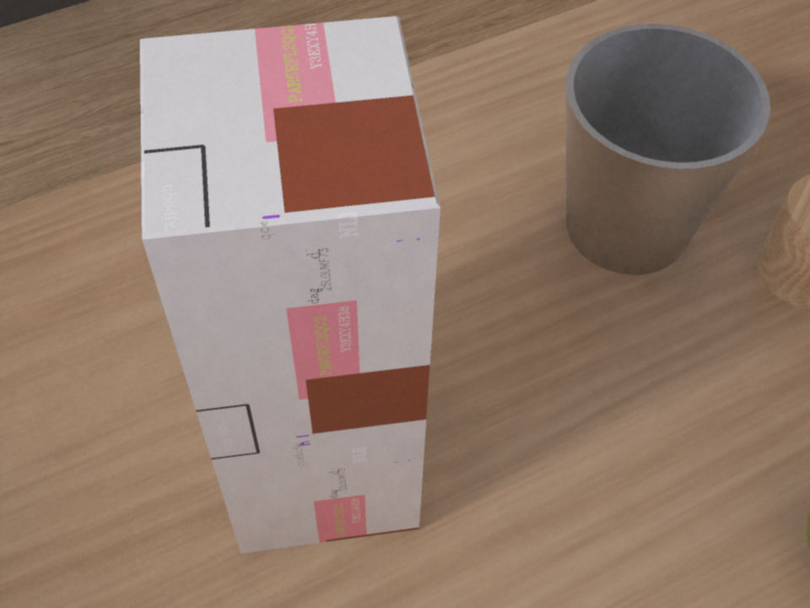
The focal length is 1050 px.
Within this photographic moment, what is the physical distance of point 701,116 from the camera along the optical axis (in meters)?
0.446

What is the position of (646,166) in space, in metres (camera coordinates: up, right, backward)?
(0.051, 0.090, -0.388)

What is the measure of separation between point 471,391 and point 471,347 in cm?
2.1

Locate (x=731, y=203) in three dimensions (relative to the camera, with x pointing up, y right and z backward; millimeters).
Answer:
(47, 151, -484)

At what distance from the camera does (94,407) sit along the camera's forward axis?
41.9cm

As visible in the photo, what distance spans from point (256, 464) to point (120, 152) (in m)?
1.426

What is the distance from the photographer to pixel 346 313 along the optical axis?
26.5cm

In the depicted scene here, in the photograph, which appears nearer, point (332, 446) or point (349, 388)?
point (349, 388)

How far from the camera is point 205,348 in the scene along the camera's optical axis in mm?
269

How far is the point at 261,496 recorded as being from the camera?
34.7 cm

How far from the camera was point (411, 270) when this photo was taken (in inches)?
10.01

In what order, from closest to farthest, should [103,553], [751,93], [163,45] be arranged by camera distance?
[163,45] < [103,553] < [751,93]

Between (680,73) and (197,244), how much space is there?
275 mm

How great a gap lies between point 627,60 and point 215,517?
0.249 metres

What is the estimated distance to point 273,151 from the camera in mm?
244

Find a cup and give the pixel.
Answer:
[661, 119]

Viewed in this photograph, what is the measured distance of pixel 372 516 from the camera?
37.5 centimetres

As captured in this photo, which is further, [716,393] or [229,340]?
[716,393]
